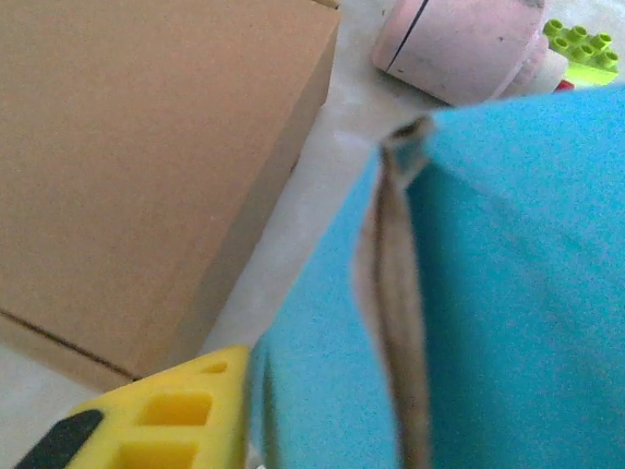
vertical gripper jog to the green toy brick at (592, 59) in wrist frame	0.04 m up
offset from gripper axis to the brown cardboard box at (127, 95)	0.04 m left, then 0.05 m up
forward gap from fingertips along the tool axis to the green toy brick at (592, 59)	0.19 m
